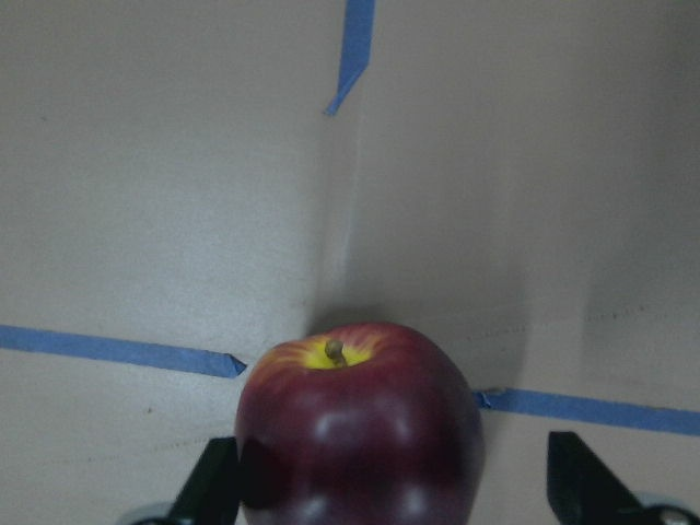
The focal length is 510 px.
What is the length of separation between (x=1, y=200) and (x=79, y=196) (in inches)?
1.28

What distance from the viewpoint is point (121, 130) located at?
18.8 centimetres

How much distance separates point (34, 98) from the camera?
18.9 cm

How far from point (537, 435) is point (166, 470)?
5.96 inches

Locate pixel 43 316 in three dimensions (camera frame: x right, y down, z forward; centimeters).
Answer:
(-12.5, 2.2, 20.5)

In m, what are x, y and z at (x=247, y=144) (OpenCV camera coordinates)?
(-0.038, -0.043, 0.185)

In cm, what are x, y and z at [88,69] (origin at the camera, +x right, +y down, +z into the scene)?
(-9.6, -7.0, 18.5)

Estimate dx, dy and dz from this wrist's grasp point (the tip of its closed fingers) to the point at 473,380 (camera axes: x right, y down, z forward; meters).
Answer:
(0.034, -0.013, 0.033)

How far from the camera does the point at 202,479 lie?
0.397ft

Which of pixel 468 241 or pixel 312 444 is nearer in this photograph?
pixel 312 444

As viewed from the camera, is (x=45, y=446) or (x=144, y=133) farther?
(x=45, y=446)

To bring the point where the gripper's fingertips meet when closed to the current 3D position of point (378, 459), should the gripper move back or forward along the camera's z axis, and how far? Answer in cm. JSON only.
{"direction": "back", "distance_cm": 2.7}

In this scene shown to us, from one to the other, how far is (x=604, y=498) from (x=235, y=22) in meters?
0.18

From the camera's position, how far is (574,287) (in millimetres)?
184

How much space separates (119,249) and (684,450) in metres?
0.23

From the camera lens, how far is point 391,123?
17.9 cm

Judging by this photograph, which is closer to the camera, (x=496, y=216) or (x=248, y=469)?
(x=248, y=469)

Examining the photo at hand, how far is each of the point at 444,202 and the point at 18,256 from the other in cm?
16.8

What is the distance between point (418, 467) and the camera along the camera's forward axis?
135mm

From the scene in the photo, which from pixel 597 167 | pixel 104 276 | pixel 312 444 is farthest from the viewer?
pixel 104 276

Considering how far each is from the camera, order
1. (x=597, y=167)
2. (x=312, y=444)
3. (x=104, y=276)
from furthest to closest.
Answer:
1. (x=104, y=276)
2. (x=597, y=167)
3. (x=312, y=444)

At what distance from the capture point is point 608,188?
0.18m

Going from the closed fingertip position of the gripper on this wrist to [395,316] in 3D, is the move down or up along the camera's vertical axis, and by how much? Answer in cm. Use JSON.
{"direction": "up", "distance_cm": 3.7}

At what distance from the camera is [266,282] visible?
7.62 inches

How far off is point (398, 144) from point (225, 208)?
68 millimetres

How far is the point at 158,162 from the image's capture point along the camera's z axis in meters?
0.19

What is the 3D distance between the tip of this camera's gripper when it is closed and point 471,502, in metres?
0.03
